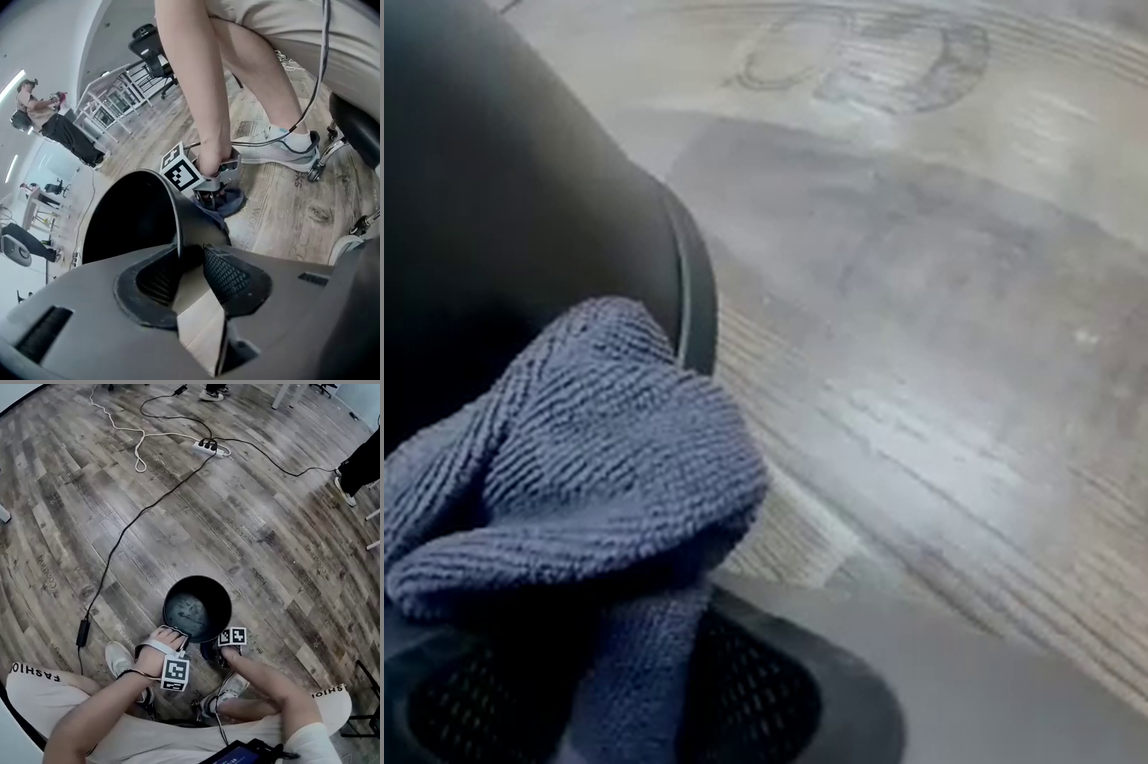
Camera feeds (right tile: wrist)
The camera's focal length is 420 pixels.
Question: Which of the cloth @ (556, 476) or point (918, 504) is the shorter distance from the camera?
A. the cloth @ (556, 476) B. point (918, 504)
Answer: A. the cloth @ (556, 476)

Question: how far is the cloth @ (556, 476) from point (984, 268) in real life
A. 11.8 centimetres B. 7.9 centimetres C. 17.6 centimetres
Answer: A. 11.8 centimetres

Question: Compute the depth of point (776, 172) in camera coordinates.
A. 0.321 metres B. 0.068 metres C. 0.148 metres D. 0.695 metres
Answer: C. 0.148 metres

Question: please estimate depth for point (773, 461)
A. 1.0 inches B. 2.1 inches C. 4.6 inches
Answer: C. 4.6 inches

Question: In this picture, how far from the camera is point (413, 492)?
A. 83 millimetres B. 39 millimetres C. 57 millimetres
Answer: C. 57 millimetres

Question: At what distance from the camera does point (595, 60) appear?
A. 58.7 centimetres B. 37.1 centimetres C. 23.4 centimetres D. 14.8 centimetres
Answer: C. 23.4 centimetres

